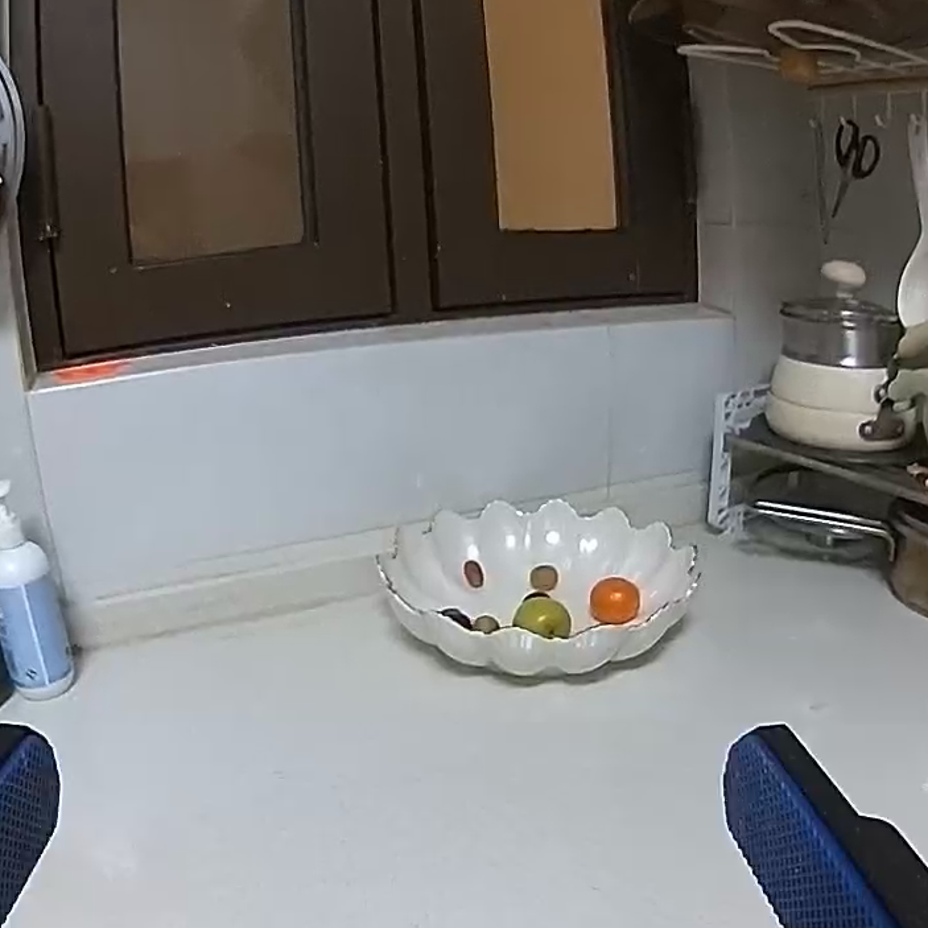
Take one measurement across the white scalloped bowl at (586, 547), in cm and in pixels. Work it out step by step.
Physical span: about 27.3 cm
Edge pixels: (388, 594), (695, 581)
Span in the image = sqrt((695 - 388)^2 + (594 - 581)^2) = 307 px
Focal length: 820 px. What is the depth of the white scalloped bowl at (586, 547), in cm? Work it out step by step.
Distance = focal length * physical span / span in the image = 820 * 27.3 / 307 = 72.9 cm
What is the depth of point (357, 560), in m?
0.806
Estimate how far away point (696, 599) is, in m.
0.757
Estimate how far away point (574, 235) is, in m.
0.872
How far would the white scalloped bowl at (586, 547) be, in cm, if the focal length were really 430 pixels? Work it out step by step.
Distance = focal length * physical span / span in the image = 430 * 27.3 / 307 = 38.2 cm
